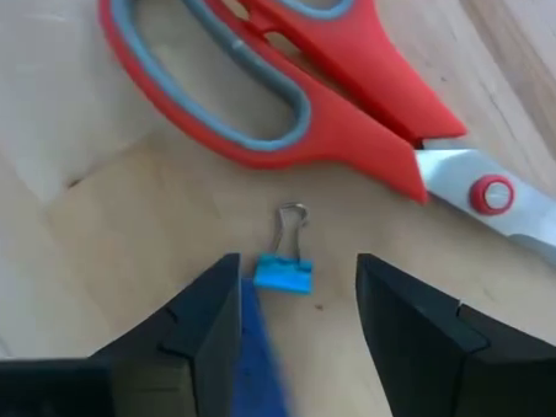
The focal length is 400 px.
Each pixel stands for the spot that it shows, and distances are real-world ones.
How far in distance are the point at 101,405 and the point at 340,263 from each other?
85 mm

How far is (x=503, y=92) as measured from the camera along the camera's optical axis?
109mm

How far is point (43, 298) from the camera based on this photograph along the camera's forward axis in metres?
0.118

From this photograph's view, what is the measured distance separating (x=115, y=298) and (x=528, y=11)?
5.46 inches

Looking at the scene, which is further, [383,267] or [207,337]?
[383,267]

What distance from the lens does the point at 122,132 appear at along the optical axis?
0.369 ft

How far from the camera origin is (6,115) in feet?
0.371

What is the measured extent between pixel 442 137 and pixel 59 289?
0.115 meters

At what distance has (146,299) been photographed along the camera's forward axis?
0.117 meters

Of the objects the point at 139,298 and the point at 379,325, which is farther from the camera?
the point at 139,298

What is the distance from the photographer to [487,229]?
112 millimetres

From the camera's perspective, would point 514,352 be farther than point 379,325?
No

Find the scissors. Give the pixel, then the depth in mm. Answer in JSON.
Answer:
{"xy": [297, 74], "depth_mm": 100}

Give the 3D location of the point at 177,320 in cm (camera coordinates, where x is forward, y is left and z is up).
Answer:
(6.8, 1.7, -1.9)

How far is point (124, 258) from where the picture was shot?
0.381ft

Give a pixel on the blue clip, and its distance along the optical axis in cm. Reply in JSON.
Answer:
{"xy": [282, 274], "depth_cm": 11.0}

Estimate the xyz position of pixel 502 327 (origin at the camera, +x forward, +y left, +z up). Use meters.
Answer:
(0.069, -0.038, -0.020)

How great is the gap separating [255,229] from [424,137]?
2.01 inches

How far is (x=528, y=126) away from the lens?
11.0 cm
